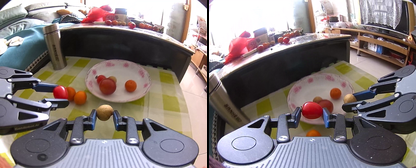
### Estimate the distance that separates the small orange at (130, 85) and the spot at pixel (32, 41).
428 millimeters

### Estimate the distance that separates the small brown round fruit at (104, 112) and the white floral plate at (142, 72).
204 millimeters

### Estimate the distance that separates the large red tomato at (107, 86) and the steel flask at (55, 46).
239 millimeters

### Estimate the distance that separates the dark curved wall at (123, 42) and the spot at pixel (34, 28).
443 millimeters

### Estimate the distance that separates the spot at pixel (36, 25) and the spot at pixel (175, 73).
867 millimeters

### Estimate the distance that separates the spot at pixel (113, 99) and the spot at pixel (85, 159).
198 millimeters

